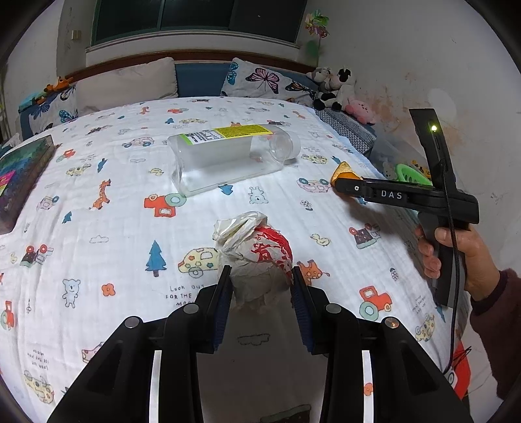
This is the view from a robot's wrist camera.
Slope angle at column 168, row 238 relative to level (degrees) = 0
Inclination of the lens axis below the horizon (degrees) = 45
